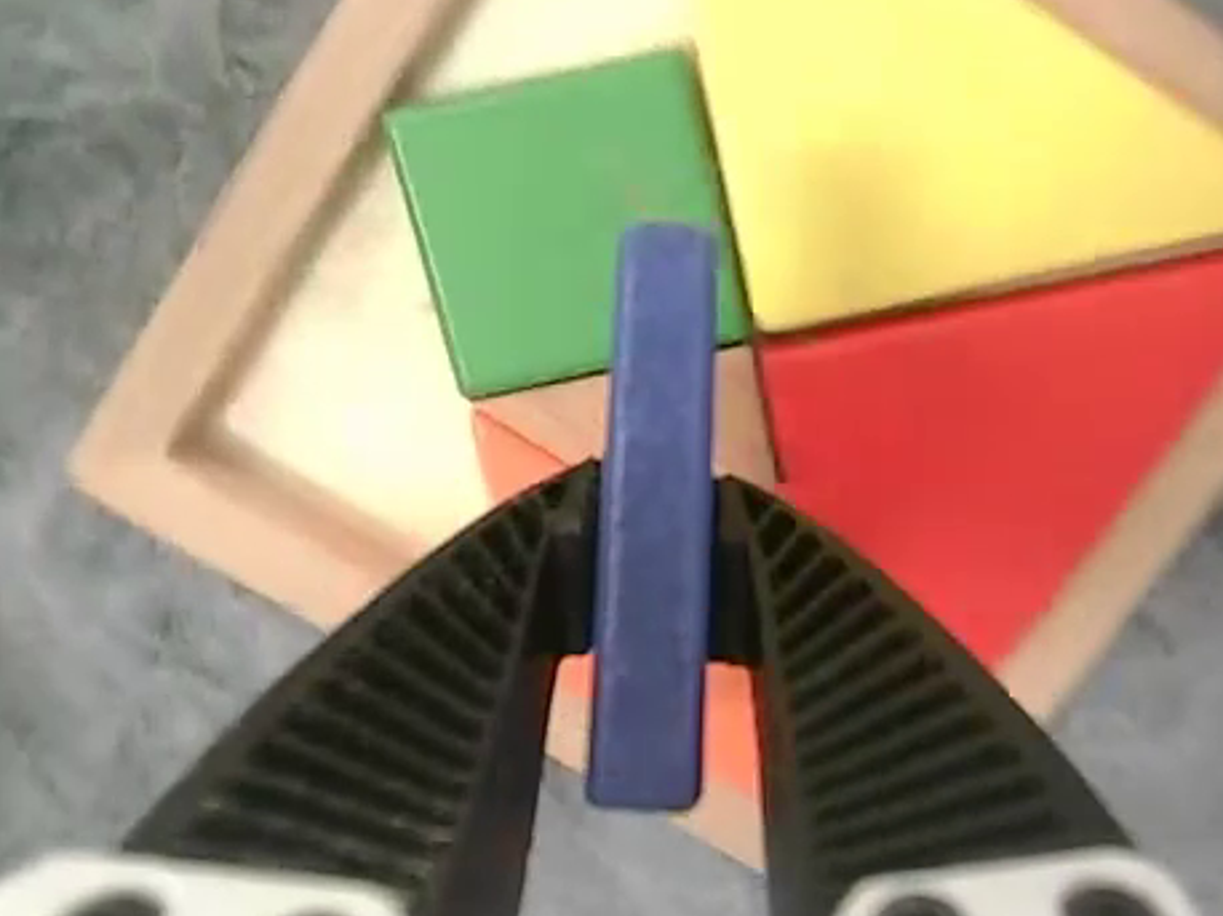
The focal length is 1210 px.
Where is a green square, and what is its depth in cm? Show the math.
Position in the image: (524, 204)
Edges: (422, 256), (722, 191)
Size in the image = sqrt((722 - 422)^2 + (256 - 191)^2) = 307 px
Actual size: about 3.8 cm
Depth = focal length * actual size / size in the image = 1210 * 3.8 / 307 = 15.0 cm
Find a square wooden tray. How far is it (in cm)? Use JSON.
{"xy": [337, 73], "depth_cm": 14.5}
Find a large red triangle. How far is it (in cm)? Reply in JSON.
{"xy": [1002, 420], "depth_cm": 15.2}
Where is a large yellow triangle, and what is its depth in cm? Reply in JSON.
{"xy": [925, 102], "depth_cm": 14.6}
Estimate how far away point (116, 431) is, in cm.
15.3
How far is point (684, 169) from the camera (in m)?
0.148
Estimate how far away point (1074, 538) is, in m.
0.155
